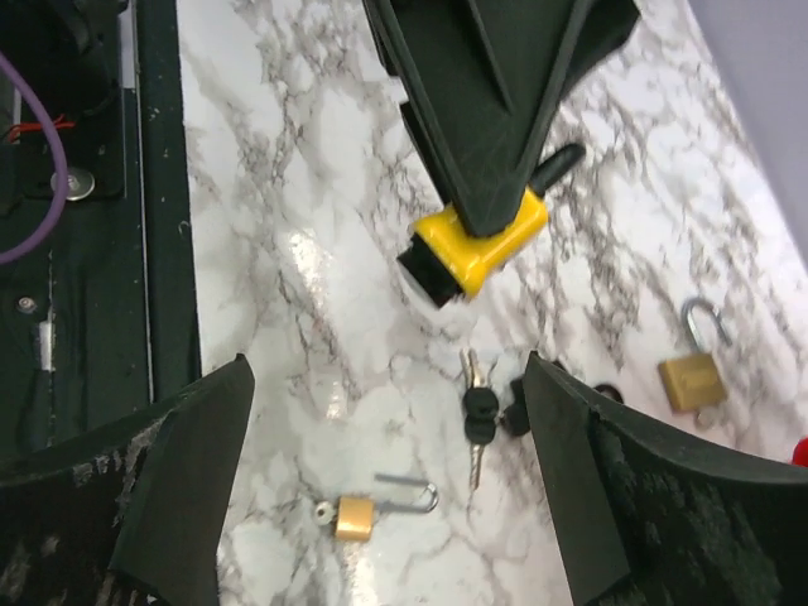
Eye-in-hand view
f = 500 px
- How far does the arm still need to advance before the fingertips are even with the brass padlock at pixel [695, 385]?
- It's 16.9 centimeters.
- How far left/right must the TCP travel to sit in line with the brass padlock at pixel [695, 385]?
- My estimate is 29.2 centimeters to the right.
